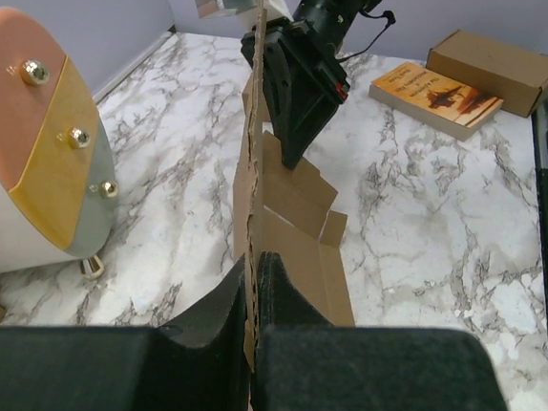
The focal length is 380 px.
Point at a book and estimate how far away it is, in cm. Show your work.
Location: (453, 107)
Edge pixels: (384, 74), (485, 121)
Apparent span = sqrt((485 - 384)**2 + (121 - 74)**2) = 111 px
True span ~ 18.0 cm
Distance from the camera = focal length * true span / apparent span = 380 * 18.0 / 111 = 61.6 cm
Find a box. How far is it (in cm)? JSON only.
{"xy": [520, 75], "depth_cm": 55.1}
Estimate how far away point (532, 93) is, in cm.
54.0
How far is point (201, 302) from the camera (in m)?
0.095
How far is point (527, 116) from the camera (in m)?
0.566
